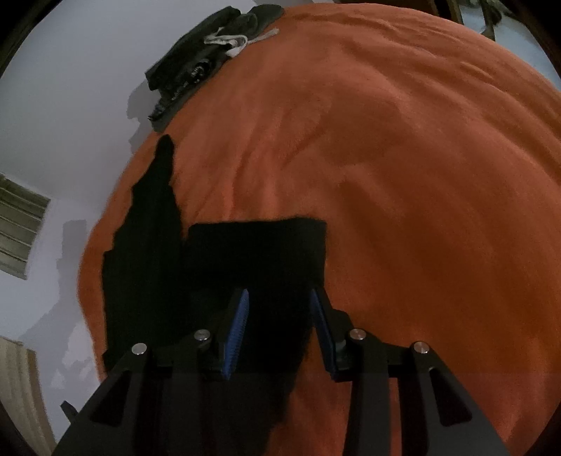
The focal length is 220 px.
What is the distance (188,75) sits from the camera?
15.31 inches

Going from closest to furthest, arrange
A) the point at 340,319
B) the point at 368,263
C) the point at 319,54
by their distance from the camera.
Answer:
the point at 340,319
the point at 368,263
the point at 319,54

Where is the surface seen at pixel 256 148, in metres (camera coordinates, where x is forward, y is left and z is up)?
(0.212, 0.022, 0.093)

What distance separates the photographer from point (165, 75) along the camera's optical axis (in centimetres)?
40.0

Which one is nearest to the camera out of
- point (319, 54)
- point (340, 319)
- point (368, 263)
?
point (340, 319)

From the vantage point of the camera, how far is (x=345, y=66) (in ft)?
0.541

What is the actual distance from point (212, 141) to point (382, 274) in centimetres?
27.5

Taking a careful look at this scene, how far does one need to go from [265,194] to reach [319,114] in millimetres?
90

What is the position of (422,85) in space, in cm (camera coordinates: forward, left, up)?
(11.2, -11.8, 12.4)

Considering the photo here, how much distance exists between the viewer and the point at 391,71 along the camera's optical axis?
13.2cm

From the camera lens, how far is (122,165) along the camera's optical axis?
85.1 cm

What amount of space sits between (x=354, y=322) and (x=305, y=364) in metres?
0.046

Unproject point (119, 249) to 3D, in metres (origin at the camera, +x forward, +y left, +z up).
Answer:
(0.435, 0.396, -0.030)

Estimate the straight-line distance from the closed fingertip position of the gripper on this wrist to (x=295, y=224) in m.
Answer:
0.056

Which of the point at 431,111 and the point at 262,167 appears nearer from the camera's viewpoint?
the point at 431,111

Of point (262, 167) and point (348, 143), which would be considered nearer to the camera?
point (348, 143)

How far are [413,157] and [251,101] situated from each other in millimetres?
224

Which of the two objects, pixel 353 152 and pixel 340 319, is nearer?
pixel 340 319

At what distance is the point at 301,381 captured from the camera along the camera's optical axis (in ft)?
0.405

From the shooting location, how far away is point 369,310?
11.1 centimetres

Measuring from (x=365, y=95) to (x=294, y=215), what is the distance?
0.123 meters

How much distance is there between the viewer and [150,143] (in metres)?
0.556

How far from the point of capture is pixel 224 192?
225mm

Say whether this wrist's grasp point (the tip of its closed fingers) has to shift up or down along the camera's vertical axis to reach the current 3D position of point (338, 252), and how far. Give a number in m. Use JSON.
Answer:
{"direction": "up", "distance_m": 0.027}

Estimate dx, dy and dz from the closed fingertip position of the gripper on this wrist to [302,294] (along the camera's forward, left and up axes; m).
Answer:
(0.012, -0.015, -0.001)

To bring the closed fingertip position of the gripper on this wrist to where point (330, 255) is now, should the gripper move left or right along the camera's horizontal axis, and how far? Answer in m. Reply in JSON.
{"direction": "right", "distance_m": 0.033}

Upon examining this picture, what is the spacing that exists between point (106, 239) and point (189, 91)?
0.579 meters
